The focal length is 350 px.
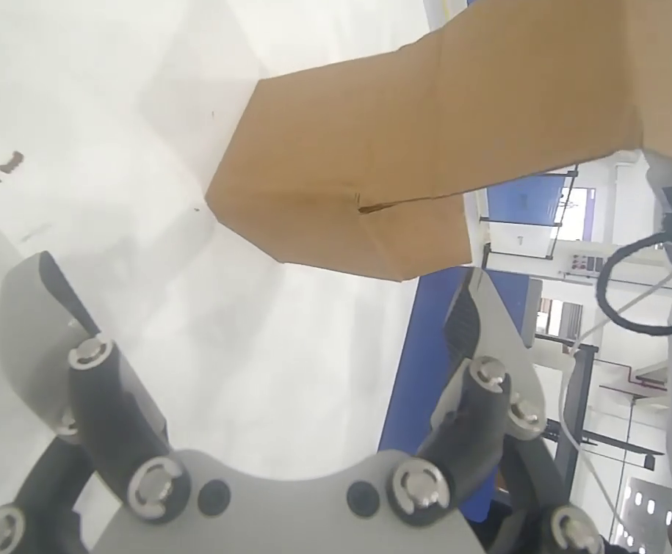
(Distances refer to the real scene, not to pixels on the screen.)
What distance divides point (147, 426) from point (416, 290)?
51.8 centimetres

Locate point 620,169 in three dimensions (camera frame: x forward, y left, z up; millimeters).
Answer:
(5667, -4405, 1667)

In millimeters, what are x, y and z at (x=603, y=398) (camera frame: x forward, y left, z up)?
(6342, -4484, -2034)

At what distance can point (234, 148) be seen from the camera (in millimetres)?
166

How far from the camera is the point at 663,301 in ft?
15.771

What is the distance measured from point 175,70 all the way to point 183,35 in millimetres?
16

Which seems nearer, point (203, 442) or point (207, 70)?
point (207, 70)

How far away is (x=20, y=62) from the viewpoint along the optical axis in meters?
0.088

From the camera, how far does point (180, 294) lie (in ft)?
0.522

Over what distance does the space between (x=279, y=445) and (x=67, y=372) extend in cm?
22.4

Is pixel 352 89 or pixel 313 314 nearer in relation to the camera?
pixel 352 89

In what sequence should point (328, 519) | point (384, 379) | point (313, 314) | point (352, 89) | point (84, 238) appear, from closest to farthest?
point (328, 519)
point (84, 238)
point (352, 89)
point (313, 314)
point (384, 379)

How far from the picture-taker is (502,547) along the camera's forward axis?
7.6cm

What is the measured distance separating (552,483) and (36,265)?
5.15 inches

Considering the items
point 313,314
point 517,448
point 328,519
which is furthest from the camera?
point 313,314

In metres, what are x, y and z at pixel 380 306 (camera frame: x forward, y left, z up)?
(0.420, -0.050, -0.034)

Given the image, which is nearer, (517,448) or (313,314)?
(517,448)

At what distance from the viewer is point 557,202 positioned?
15.393 ft

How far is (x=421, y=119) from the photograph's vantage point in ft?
0.392

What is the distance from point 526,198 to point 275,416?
17.466 ft

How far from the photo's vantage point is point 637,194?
5582 mm

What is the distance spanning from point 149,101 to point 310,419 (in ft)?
0.883

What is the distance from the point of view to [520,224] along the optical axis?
5390mm
